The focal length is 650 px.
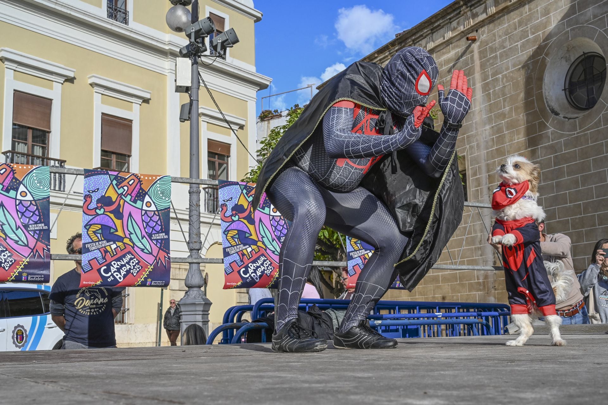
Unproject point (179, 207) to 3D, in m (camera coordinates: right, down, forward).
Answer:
(-4.01, 0.17, 20.73)

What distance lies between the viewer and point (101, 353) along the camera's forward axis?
11.9 ft

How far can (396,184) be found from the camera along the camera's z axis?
3850 millimetres

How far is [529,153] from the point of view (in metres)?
14.6

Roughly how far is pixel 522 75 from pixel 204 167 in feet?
38.1

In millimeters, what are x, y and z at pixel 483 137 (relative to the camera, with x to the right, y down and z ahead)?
(4431, -1618, 15984)

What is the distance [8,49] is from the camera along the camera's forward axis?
17.5 metres

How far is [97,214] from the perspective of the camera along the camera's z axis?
5.89 m

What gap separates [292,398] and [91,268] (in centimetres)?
474

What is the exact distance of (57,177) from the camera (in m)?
17.9

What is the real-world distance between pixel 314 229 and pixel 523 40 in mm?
13050

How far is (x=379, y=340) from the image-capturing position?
3.52 metres

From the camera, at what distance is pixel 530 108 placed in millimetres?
14695

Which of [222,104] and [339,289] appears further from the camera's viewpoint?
[222,104]

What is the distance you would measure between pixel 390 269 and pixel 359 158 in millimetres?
755

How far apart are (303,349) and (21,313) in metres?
8.11

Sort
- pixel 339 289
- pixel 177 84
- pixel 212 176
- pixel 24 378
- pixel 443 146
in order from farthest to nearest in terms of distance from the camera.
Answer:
1. pixel 212 176
2. pixel 339 289
3. pixel 177 84
4. pixel 443 146
5. pixel 24 378

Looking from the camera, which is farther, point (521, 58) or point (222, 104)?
point (222, 104)

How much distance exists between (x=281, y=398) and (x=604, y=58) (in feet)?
45.4

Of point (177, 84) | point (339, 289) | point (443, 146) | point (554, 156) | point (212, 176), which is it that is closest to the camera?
point (443, 146)

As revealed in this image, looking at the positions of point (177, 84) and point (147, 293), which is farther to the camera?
point (147, 293)

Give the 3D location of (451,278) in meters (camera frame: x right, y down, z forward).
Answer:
(3.86, 1.98, 16.91)

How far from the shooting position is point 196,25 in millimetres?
9406
